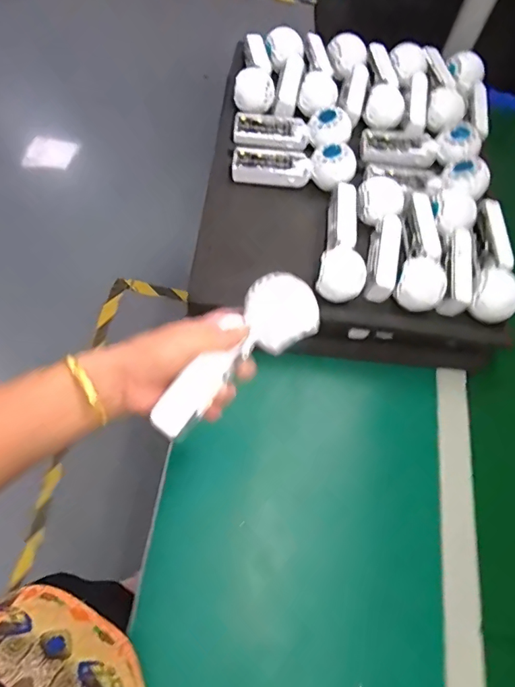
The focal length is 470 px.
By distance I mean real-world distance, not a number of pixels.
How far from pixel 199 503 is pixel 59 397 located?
29.5 cm

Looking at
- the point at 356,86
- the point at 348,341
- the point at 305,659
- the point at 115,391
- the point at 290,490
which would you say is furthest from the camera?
the point at 356,86

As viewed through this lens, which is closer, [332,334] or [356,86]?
[332,334]

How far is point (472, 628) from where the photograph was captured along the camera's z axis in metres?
0.532

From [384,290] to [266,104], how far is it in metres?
0.362

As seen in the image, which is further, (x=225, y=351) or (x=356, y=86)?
(x=356, y=86)

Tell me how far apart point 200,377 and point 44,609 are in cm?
28.1

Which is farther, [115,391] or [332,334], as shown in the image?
[332,334]

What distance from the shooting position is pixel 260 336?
399mm

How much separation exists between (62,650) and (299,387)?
1.251 feet

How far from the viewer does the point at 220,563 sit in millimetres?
570

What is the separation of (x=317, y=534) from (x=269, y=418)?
153mm

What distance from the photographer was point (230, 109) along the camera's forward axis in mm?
733

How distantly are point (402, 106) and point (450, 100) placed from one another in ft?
0.246

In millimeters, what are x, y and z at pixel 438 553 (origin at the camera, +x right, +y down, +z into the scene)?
(213, 247, 554)

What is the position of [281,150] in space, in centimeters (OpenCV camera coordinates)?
(3.6, -29.0, 70.7)

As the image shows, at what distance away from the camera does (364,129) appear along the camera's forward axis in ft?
2.407

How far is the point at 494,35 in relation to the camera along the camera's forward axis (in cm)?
125.7

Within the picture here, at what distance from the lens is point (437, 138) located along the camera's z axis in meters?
0.730

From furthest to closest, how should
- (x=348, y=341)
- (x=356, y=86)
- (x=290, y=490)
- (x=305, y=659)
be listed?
(x=356, y=86) → (x=348, y=341) → (x=290, y=490) → (x=305, y=659)

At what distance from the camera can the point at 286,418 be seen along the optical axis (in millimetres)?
621

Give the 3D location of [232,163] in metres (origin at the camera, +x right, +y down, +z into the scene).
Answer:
(-0.036, -0.258, 0.676)

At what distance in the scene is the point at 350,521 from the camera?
0.581 metres
